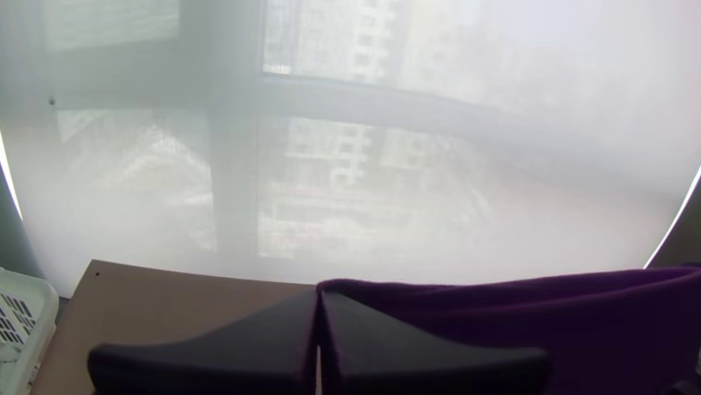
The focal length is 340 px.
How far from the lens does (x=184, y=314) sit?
1.184ft

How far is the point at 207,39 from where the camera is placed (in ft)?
1.338

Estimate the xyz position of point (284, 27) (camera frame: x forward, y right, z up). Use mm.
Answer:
(417, -86, 235)

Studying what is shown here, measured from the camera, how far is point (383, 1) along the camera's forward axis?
41.6 centimetres

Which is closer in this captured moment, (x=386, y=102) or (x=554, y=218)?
(x=386, y=102)

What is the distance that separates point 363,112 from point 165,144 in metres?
0.328

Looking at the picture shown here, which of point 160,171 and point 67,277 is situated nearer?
point 160,171

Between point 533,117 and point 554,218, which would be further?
point 554,218

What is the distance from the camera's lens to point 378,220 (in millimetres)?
637

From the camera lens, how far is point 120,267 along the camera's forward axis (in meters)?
0.393

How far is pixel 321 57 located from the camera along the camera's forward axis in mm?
453

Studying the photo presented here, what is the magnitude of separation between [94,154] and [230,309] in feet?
1.264

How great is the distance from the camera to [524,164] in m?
0.611

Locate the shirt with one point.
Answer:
[617,332]

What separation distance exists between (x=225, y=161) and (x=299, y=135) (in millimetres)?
133

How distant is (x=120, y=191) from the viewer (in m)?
0.528

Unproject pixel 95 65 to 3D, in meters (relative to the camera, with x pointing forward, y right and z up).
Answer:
(0.387, -0.388, 0.213)

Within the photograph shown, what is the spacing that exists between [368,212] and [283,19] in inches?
14.43
